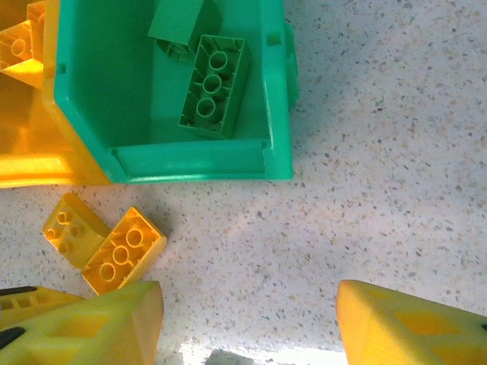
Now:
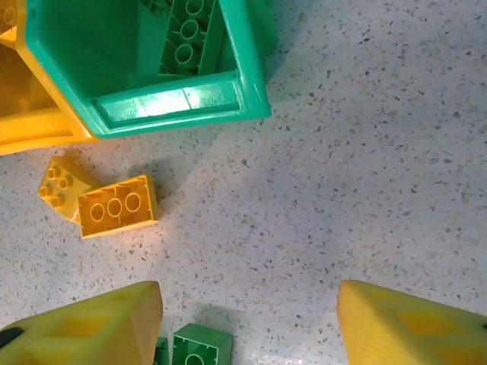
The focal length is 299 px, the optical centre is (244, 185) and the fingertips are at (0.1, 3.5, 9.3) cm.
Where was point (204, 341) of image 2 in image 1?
out of view
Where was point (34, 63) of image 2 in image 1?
[59, 115]
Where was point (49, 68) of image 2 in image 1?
[74, 120]
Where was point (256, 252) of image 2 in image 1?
[269, 301]
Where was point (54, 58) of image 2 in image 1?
[81, 112]
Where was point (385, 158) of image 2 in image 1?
[393, 222]
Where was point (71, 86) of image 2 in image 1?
[94, 137]
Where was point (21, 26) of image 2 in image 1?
[49, 78]
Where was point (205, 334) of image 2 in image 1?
out of view
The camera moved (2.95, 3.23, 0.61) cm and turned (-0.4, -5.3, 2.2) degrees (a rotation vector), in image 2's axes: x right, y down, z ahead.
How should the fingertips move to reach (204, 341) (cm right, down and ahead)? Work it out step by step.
In image 1: out of view, so can't triangulate
Estimated depth ≈ 17.4 cm
Right of the camera = (x − centre x) × depth ÷ focal length = (204 − 244) × 17.4 ÷ 299 = -2.3 cm
Down from the camera = (y − centre y) × depth ÷ focal length = (341 − 185) × 17.4 ÷ 299 = 9.1 cm
From the fingertips = (right, down, depth) − fingertips = (-2.3, 9.1, 17.4) − (0.1, 3.5, 9.3) = (-2.4, 5.6, 8.1) cm
Would closing now pinch that exact spot? no
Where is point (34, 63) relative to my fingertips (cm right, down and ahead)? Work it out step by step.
In image 1: (59, 115)
Lens distortion: small
Without the rotation = (59, 115) rotated by (0.4, 5.3, -2.2) degrees = (93, 123)
Disparity in y = 123 − 63 = 60 px
Pixels from centre = 123 − 185 = -62 px
Depth = (focal length × move down − pixels from centre × move ahead) ÷ disparity = (299 × 3.23 − (-62) × 0.61) ÷ 60 = (965.77 − (-37.82)) ÷ 60 = 1003.59 ÷ 60 = 16.7 cm
Right of the camera ≈ -11.9 cm
Down from the camera ≈ -6.9 cm
From the fingertips = (right, down, depth) − fingertips = (-11.9, -6.9, 16.7) − (0.1, 3.5, 9.3) = (-12.0, -10.4, 7.4) cm
Would closing now pinch that exact spot? no
